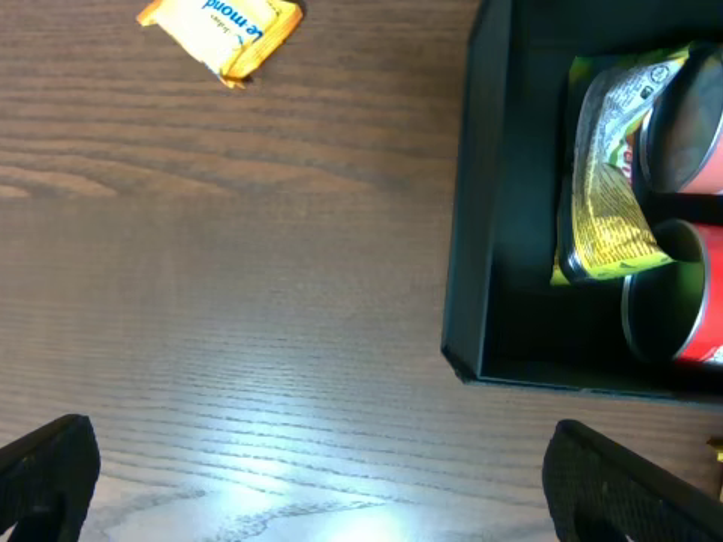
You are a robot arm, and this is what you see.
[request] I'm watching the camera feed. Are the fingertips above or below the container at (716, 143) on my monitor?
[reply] Below
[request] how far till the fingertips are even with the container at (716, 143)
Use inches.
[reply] Approx. 5.3 in
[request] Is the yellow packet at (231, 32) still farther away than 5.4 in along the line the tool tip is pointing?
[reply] Yes
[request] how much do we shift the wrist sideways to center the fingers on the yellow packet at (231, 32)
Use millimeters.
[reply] 47 mm left
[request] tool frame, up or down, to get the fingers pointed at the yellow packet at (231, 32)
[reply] Up
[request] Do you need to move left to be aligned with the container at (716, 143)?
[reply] No
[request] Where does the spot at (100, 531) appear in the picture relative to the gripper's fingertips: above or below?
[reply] Below
